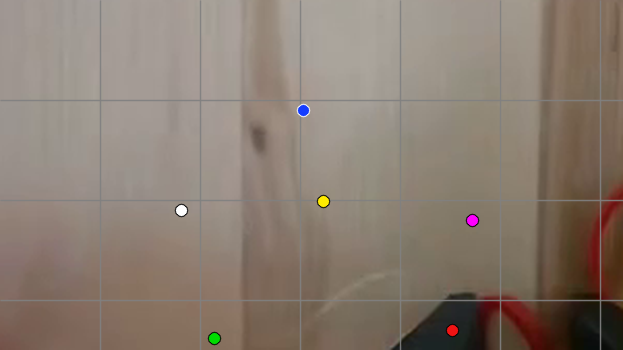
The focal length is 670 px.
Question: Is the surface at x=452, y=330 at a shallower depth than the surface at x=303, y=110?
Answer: Yes

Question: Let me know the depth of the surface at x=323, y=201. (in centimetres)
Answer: About 11.0cm

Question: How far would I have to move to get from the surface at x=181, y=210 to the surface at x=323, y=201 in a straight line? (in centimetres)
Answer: About 2.3cm

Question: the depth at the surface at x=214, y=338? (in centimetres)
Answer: About 11.2cm

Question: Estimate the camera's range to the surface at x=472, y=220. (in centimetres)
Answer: About 10.6cm

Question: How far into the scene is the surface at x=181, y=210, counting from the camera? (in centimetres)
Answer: About 11.3cm

